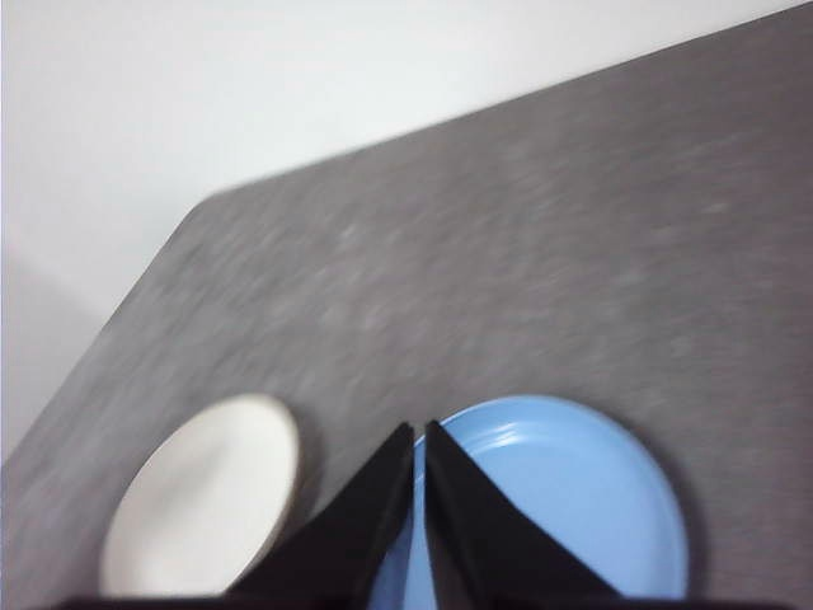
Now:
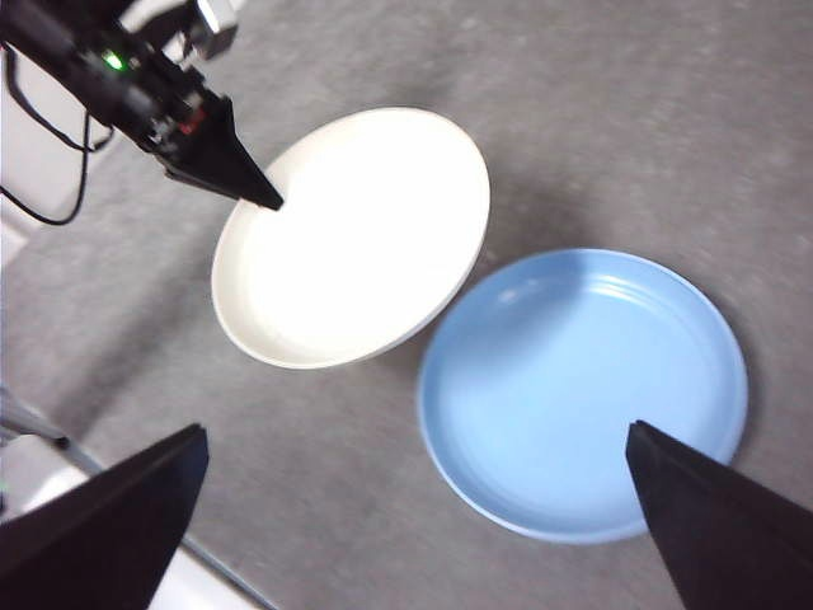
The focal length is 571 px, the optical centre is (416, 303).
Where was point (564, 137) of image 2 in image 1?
[447, 306]
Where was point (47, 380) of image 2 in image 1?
out of view
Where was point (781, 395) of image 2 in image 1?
[714, 500]
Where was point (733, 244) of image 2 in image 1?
[619, 362]
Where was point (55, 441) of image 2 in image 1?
out of view
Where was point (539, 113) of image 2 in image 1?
[421, 291]
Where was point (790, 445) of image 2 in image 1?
[741, 551]
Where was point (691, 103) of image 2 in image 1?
[545, 250]
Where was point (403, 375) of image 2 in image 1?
hidden
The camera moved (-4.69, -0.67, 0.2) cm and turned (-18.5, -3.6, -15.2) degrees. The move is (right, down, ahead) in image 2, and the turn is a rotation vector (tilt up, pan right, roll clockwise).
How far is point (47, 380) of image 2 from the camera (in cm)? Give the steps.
In image 1: out of view, so can't triangulate
Estimated depth: about 57.3 cm
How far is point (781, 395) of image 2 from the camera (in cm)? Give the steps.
In image 1: (714, 500)
Lens distortion: small
Corrected for the turn = (714, 500) rotated by (18.5, 3.6, 15.2) degrees = (700, 385)
Shift in x = 700 - 781 = -81 px
Pixels from centre = 700 - 416 = 284 px
Depth = (focal length * move right - pixels from centre * move ahead) / shift = (571 * (-4.69) - 284 * 0.2) / (-81) = (-2677.99 - 56.8) / (-81) = -2734.79 / (-81) = 33.8 cm
